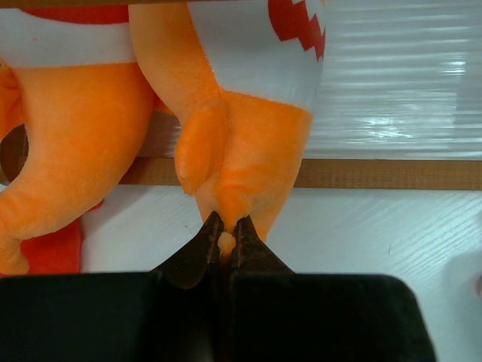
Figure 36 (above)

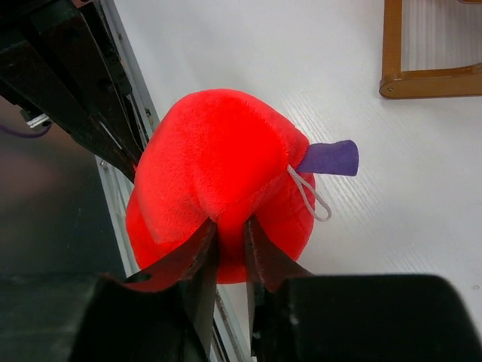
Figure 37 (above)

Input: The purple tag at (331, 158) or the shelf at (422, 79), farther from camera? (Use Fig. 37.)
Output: the shelf
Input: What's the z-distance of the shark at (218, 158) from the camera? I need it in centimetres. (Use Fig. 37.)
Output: about 14.9 cm
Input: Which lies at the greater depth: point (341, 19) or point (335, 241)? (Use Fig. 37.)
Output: point (341, 19)
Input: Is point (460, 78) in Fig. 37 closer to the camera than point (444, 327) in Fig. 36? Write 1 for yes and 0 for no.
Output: 0
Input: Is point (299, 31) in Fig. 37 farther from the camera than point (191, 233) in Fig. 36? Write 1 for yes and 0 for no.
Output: 1
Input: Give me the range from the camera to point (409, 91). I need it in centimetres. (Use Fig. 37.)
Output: about 33.4 cm
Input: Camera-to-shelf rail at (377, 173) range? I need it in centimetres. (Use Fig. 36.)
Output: about 19.6 cm
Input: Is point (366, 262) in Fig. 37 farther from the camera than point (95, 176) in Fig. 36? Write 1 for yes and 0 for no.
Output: 1
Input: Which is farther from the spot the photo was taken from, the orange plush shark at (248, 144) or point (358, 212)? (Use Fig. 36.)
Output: point (358, 212)
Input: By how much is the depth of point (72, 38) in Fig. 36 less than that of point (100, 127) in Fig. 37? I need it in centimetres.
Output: 5.2 cm
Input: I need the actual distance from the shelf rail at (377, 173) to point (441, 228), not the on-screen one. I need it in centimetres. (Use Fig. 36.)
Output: about 6.9 cm
